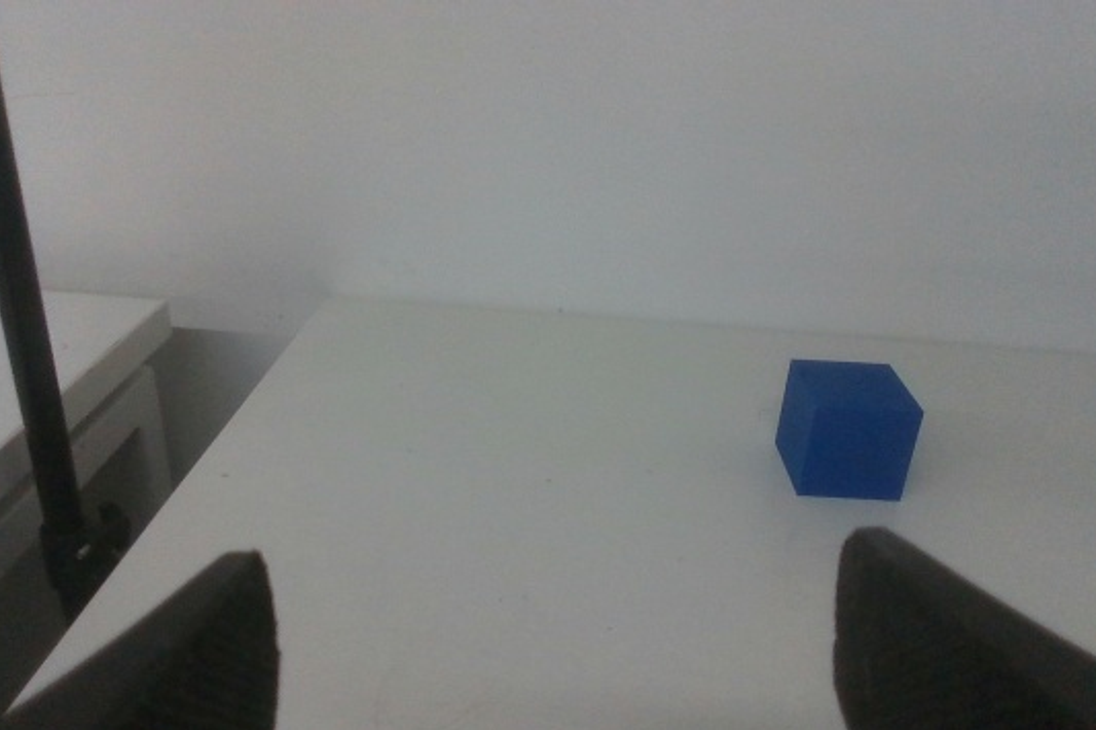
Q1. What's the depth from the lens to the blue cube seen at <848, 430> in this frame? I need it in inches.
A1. The camera is 17.5 in from the blue cube seen at <848, 430>.

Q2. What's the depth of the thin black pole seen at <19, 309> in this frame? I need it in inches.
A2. The camera is 17.4 in from the thin black pole seen at <19, 309>.

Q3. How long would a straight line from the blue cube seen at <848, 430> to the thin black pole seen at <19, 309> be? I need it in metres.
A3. 0.396 m or so.

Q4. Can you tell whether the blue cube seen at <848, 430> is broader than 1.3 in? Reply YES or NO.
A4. YES

